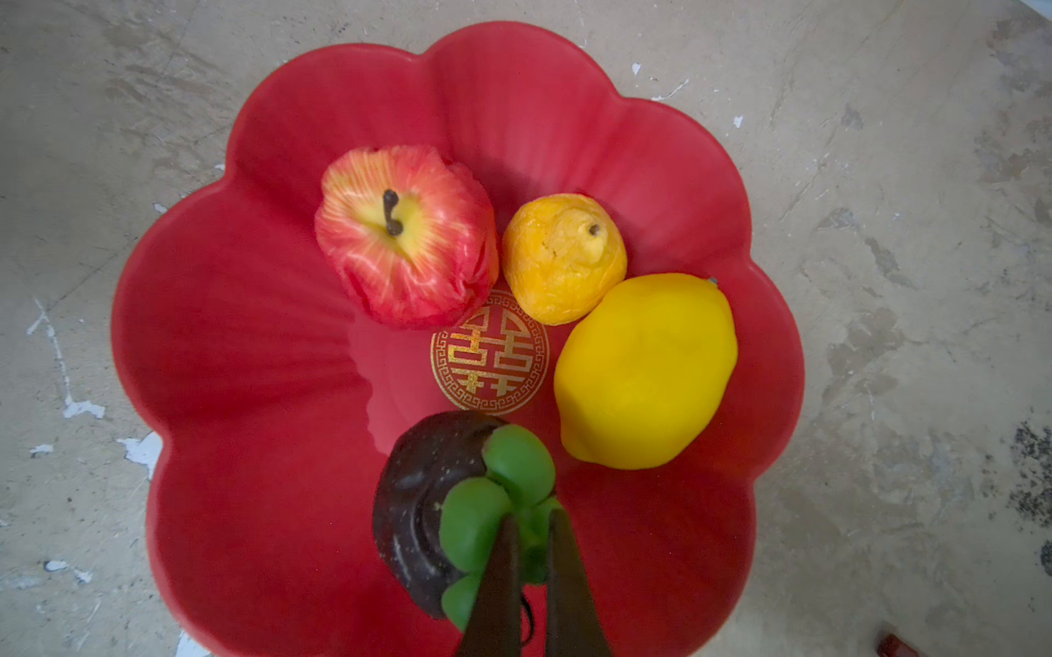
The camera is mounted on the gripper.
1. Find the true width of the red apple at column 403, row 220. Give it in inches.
roughly 2.4 in
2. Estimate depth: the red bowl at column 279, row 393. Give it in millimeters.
roughly 153 mm
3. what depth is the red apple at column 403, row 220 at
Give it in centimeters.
roughly 12.5 cm
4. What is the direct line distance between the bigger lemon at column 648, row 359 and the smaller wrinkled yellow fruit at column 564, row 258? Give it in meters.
roughly 0.049 m
